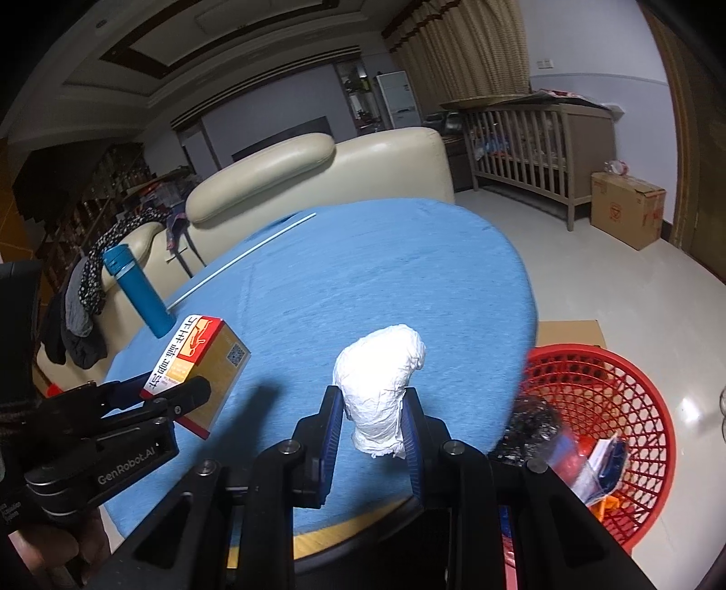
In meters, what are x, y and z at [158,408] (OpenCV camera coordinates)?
(-0.109, 0.047, 0.111)

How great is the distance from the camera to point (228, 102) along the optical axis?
10.143 ft

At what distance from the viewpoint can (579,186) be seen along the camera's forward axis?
4.029 feet

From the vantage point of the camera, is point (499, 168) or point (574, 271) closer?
point (574, 271)

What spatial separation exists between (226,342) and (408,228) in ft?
1.301

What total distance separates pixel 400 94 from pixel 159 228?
14.185 ft

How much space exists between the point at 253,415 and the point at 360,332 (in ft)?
0.471

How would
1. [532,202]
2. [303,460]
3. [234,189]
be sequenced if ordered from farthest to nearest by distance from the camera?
[532,202], [234,189], [303,460]

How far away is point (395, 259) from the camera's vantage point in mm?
406

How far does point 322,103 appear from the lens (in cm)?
352.2

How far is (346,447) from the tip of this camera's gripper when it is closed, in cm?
9.8

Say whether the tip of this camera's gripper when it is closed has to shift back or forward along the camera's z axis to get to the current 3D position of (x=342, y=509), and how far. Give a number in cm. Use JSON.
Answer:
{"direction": "forward", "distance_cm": 3.2}

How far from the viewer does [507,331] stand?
0.240m

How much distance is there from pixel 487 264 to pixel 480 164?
2.372 meters

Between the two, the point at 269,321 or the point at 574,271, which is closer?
the point at 269,321

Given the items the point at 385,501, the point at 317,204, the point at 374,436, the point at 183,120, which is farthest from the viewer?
the point at 183,120

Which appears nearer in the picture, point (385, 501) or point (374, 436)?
point (374, 436)

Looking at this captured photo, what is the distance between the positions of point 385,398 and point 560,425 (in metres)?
0.230

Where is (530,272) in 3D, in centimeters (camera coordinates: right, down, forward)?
(83.2, -23.6, 123.5)

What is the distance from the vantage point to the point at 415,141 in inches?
29.44

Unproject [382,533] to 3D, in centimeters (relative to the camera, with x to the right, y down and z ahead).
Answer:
(1.0, 13.9, 14.3)

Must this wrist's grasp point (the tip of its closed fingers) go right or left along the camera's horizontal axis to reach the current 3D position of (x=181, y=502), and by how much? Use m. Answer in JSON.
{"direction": "left", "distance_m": 0.048}

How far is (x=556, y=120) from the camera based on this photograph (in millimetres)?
1039

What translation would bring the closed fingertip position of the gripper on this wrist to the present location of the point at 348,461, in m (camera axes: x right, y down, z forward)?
(-0.015, 0.071, 0.062)

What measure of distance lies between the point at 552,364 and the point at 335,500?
0.859 ft

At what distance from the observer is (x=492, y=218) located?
1820mm

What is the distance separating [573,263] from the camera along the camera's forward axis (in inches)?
46.58
